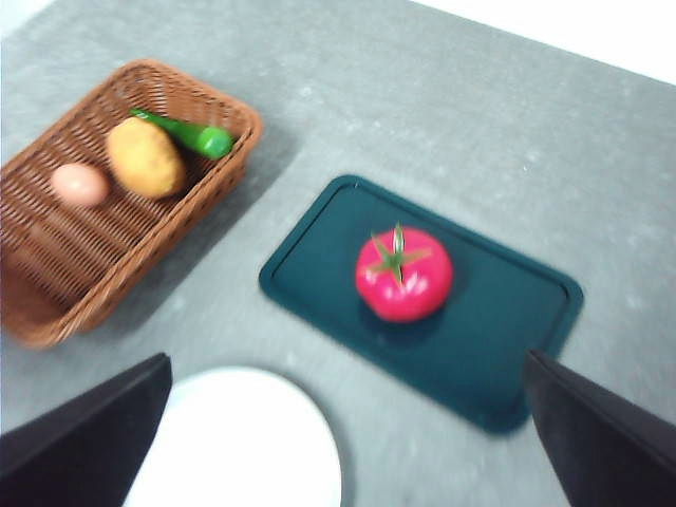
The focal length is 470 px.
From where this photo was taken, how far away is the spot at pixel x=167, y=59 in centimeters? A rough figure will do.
61
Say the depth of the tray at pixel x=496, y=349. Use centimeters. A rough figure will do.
41
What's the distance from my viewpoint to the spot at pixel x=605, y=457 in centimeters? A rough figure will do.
9
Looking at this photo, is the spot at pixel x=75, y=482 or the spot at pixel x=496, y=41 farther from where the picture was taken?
spot at pixel x=496, y=41
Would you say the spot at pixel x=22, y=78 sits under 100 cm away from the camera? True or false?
True
